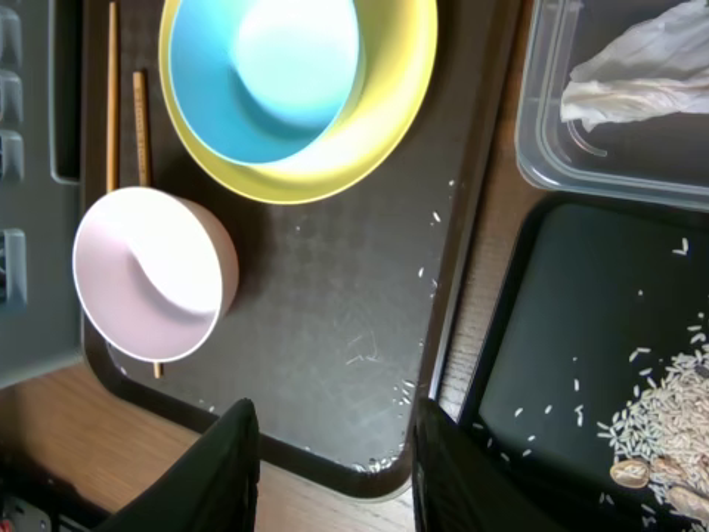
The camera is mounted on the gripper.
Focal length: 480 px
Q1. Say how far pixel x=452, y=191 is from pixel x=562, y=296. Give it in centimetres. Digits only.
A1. 8.5

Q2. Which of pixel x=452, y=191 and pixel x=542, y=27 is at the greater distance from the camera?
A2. pixel x=452, y=191

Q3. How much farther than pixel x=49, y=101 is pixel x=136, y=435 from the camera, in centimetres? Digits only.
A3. 7.9

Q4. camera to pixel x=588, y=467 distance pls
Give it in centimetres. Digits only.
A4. 28.7

